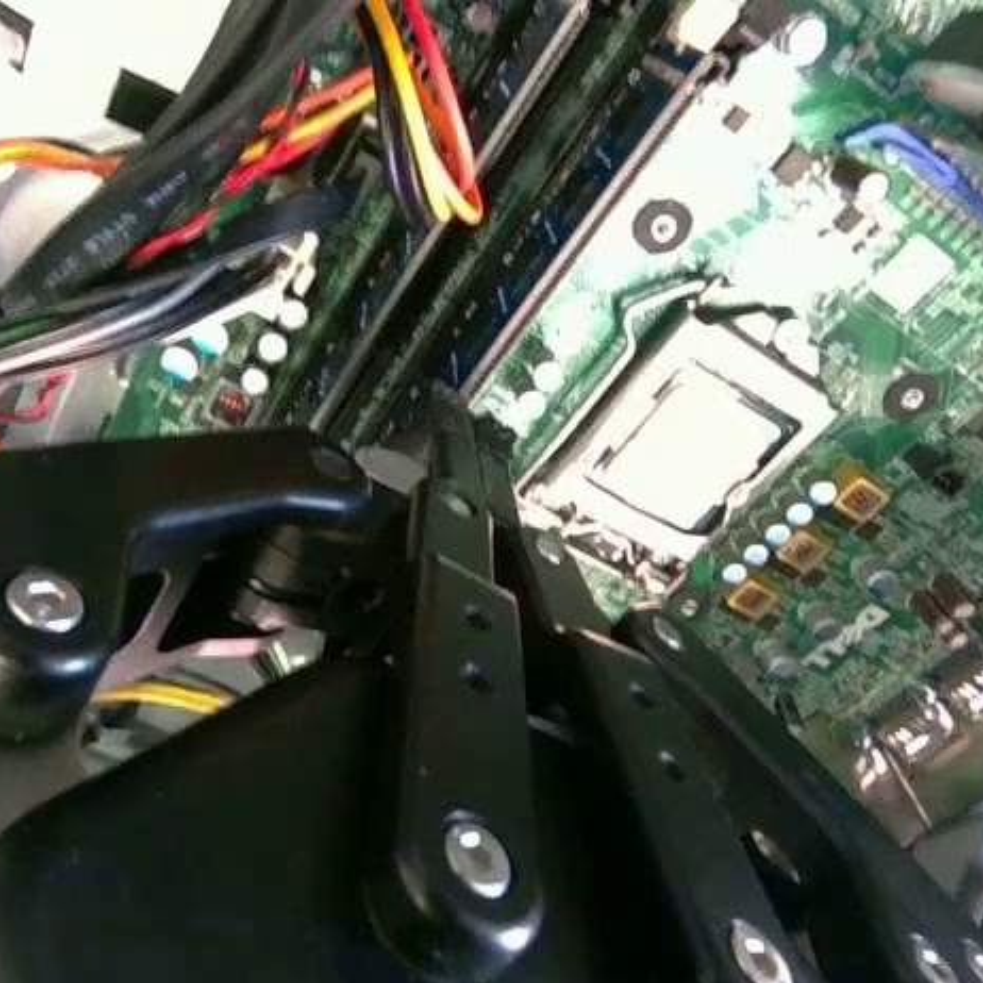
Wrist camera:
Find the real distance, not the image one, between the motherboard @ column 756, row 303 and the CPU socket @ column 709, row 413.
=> 1.0 in
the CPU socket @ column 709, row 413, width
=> 2.1 in
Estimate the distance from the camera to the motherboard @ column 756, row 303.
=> 7.0 in
